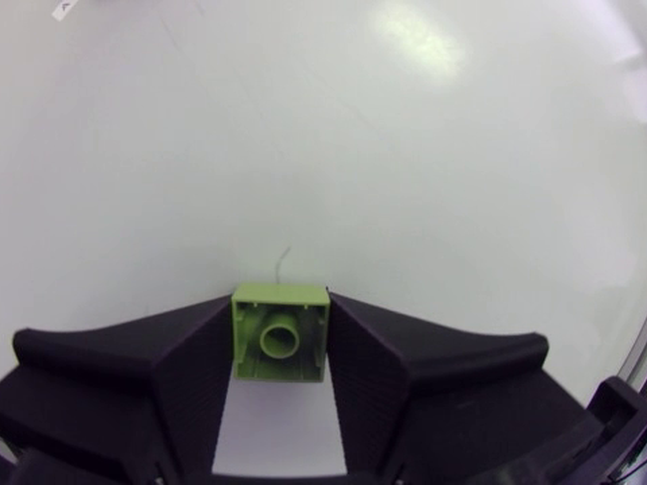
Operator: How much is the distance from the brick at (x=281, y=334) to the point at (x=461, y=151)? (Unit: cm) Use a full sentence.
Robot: The point at (x=461, y=151) lies at a distance from the brick at (x=281, y=334) of about 10.5 cm.
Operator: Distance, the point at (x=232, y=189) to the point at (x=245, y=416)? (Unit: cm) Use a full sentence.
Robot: The point at (x=232, y=189) and the point at (x=245, y=416) sit about 10.6 cm from each other.
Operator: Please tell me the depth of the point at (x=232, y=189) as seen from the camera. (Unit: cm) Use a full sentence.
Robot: Along the camera's viewing axis, the point at (x=232, y=189) is 11.1 cm out.
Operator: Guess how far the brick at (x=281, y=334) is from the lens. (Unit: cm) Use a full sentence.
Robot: Seen from the camera, the brick at (x=281, y=334) lies at a depth of 11.1 cm.
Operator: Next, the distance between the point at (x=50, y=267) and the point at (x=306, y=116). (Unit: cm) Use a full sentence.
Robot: The point at (x=306, y=116) lies at a distance from the point at (x=50, y=267) of about 14.2 cm.
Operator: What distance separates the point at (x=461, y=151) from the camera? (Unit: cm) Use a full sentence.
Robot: From the lens, the point at (x=461, y=151) is about 11.8 cm away.
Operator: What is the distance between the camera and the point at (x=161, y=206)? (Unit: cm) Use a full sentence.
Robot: The depth of the point at (x=161, y=206) is 10.9 cm.
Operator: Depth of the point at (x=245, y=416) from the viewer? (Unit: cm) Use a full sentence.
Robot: In this image, the depth of the point at (x=245, y=416) is roughly 12.6 cm.
